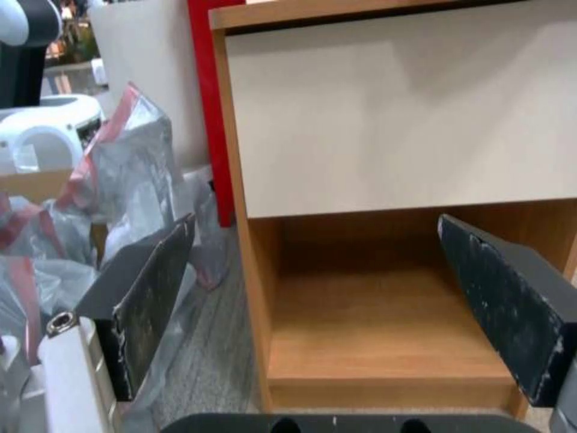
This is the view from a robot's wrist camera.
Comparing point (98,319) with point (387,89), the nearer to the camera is point (98,319).
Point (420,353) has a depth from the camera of 446 mm.
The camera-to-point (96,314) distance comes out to 75 mm.
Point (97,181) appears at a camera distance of 654 mm.
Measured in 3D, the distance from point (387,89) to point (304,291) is 355 mm.
